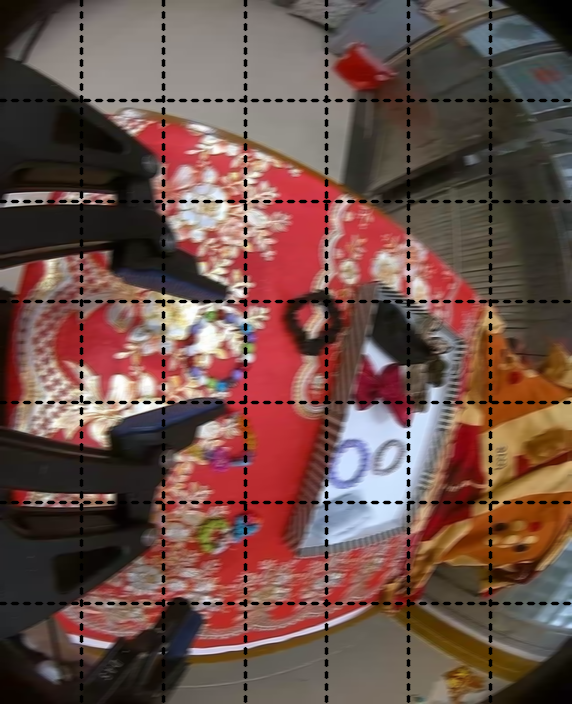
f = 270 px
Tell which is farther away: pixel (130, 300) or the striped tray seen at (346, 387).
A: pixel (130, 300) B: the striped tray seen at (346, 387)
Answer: B
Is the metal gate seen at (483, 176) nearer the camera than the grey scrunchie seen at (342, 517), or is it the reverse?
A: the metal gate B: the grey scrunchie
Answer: B
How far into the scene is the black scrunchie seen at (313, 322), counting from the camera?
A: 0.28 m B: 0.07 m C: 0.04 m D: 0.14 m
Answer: A
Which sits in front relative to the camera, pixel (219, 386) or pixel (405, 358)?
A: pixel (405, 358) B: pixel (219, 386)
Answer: B
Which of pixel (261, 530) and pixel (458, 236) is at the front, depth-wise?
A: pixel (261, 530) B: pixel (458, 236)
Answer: A
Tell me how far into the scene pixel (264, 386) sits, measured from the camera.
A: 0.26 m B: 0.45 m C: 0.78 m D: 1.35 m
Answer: A
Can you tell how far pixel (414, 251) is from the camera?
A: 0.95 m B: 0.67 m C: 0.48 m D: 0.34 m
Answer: D
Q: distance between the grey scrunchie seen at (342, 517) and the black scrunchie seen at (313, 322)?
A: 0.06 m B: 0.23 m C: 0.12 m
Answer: B
